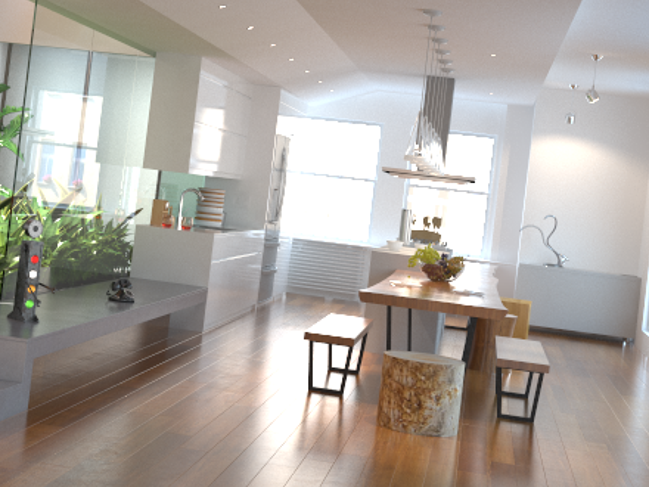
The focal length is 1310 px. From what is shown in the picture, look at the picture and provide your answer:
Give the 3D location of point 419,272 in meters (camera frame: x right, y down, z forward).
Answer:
(0.77, 0.23, 10.78)

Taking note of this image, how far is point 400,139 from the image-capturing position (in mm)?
15674

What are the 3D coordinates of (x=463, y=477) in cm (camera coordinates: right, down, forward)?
(66, 111, 638)

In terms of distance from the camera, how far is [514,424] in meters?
8.14

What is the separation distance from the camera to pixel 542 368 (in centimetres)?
809

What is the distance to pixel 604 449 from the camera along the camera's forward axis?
7.66m

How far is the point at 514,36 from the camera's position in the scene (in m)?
9.33

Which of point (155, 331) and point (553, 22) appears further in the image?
point (155, 331)

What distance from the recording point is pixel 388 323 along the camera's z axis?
826 centimetres

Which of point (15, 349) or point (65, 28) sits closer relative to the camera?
point (15, 349)

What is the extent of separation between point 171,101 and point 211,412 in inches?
165

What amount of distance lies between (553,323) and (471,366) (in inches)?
166

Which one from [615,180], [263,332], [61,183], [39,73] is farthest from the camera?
[615,180]

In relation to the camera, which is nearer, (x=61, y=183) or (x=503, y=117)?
(x=61, y=183)

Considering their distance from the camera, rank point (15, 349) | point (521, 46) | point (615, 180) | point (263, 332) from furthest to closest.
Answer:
1. point (615, 180)
2. point (263, 332)
3. point (521, 46)
4. point (15, 349)

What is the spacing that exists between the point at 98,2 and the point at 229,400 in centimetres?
254

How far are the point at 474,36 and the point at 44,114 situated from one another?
10.6ft

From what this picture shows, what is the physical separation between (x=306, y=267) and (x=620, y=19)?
7.25 metres

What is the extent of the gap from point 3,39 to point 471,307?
5.72m

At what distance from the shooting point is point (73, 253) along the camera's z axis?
366 inches

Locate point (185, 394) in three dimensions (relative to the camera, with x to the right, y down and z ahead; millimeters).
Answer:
(-817, 880, 7684)

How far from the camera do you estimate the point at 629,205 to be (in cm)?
1485

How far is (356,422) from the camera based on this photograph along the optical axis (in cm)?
749
